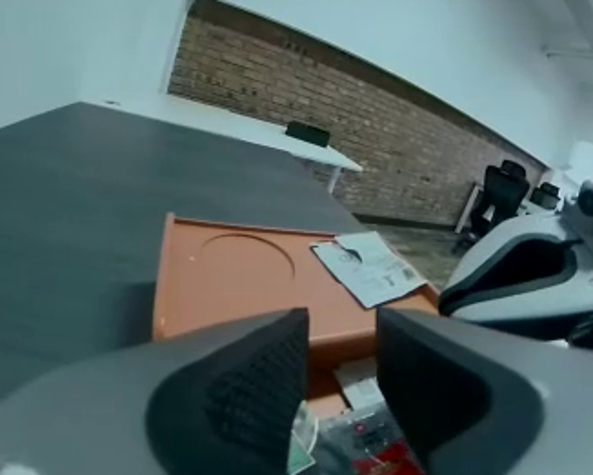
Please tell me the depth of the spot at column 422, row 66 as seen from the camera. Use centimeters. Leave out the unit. 174.1
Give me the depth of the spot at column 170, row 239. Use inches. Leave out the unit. 8.4
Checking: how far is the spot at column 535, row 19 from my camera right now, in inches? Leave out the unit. 66.4
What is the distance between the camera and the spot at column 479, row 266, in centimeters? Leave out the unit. 15.3
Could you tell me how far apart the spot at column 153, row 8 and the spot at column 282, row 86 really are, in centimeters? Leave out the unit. 93.7
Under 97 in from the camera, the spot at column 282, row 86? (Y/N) Y
